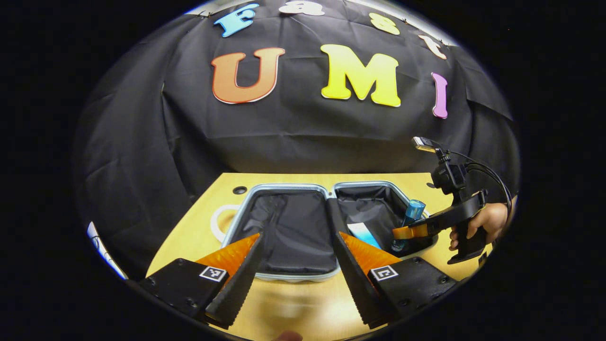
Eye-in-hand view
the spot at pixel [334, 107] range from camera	49.5 cm
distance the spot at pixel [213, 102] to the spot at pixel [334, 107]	48.1 cm
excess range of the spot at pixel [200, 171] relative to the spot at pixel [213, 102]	14.0 cm
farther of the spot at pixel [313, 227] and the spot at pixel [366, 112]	the spot at pixel [366, 112]
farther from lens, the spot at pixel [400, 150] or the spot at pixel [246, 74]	the spot at pixel [400, 150]
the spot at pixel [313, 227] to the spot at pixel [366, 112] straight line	49.0 cm
